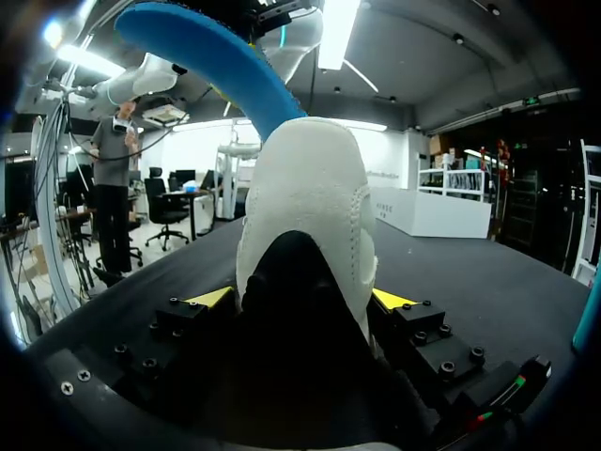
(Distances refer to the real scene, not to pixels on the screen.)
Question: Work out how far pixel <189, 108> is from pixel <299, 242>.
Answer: 6.13 m.

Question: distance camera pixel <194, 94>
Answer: 3.94 m.

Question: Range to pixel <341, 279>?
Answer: 0.08 m.

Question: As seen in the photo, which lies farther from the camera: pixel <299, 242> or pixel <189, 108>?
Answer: Pixel <189, 108>.

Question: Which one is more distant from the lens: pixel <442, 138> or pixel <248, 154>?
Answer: Pixel <442, 138>.

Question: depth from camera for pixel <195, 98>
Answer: 4.16 m.

